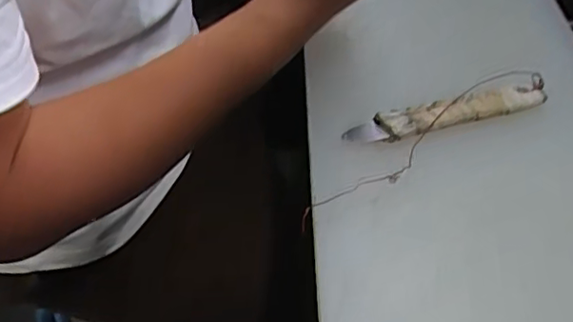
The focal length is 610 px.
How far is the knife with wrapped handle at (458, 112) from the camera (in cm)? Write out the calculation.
Edge pixels: (341, 136), (546, 94)
True size ≈ 16.0 cm
Size in pixels = √((546 − 341)² + (136 − 94)²) = 209 px
Distance = focal length × true size / size in pixels = 610 × 16.0 / 209 = 46.7 cm
